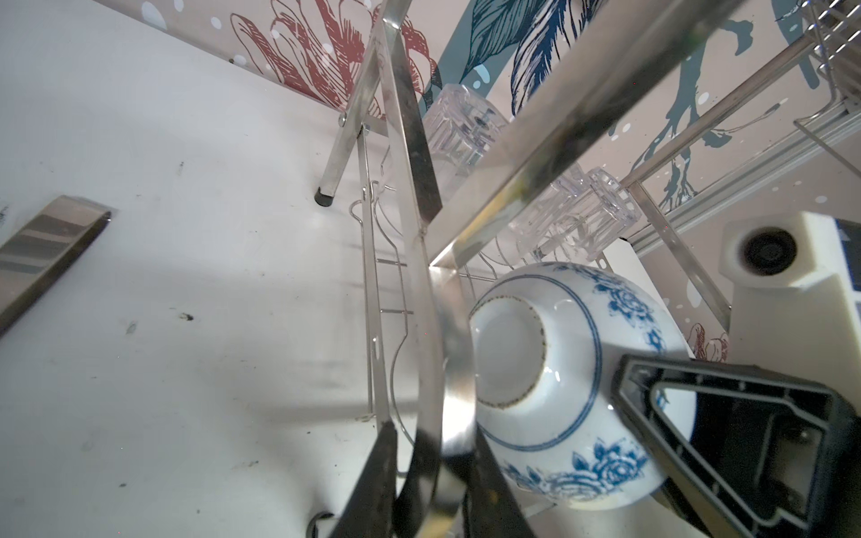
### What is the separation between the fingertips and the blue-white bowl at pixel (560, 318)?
The gap from the gripper tips to the blue-white bowl at pixel (560, 318) is around 0.073 m.

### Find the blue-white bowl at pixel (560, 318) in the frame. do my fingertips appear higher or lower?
In the frame, the fingertips appear lower than the blue-white bowl at pixel (560, 318).

